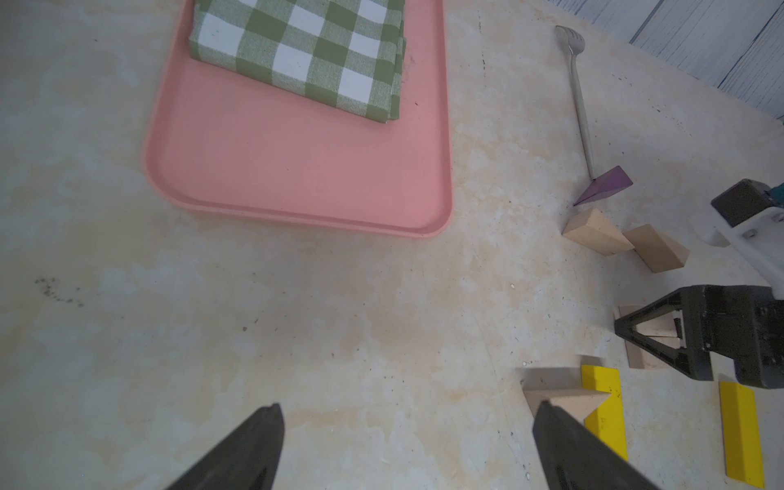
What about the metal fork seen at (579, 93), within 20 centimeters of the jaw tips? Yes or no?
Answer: no
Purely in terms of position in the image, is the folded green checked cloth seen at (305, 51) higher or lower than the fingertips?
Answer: higher
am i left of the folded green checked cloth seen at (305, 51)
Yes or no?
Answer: no
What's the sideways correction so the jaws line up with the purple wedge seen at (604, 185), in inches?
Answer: 8.8 inches to the right
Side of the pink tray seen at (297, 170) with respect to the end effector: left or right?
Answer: left
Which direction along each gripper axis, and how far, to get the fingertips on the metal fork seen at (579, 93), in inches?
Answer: 9.2 inches to the right / 4.0 inches up / 13.3 inches forward
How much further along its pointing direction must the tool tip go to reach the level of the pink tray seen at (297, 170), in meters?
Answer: 0.153 meters
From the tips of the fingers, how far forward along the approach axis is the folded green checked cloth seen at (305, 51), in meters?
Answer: 0.199 meters
